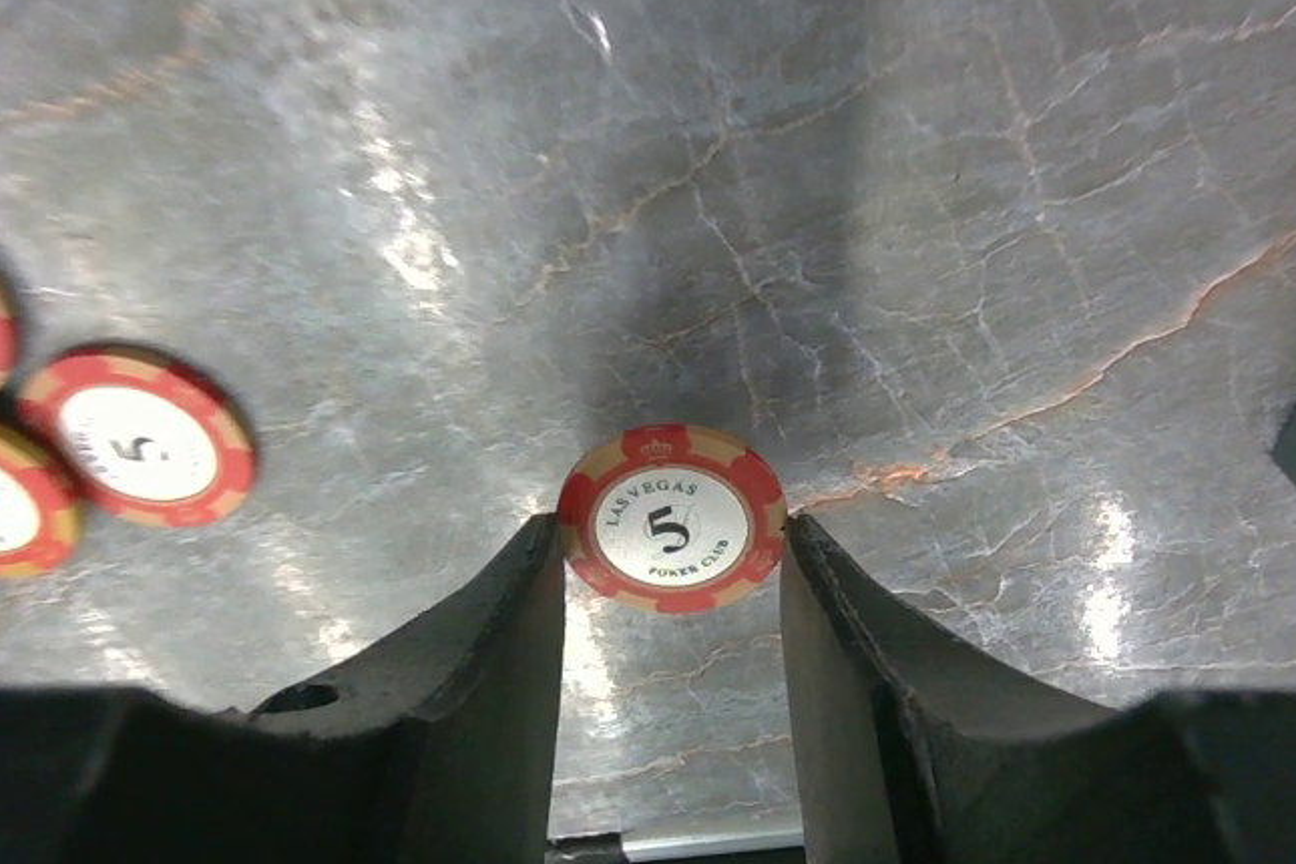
The breadth of the red poker chip located at (141,420) is about 3.9 cm.
The red poker chip located at (141,420) appears at a camera distance of 15.4 cm.
